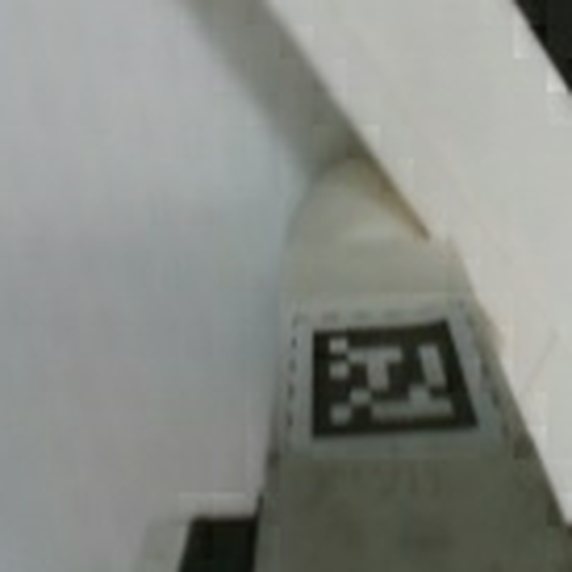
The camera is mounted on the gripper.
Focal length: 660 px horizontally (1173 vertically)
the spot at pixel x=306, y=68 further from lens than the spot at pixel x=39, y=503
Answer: No.
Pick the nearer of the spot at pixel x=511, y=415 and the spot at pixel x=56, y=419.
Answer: The spot at pixel x=511, y=415.
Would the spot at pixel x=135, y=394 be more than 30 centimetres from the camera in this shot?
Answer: No.
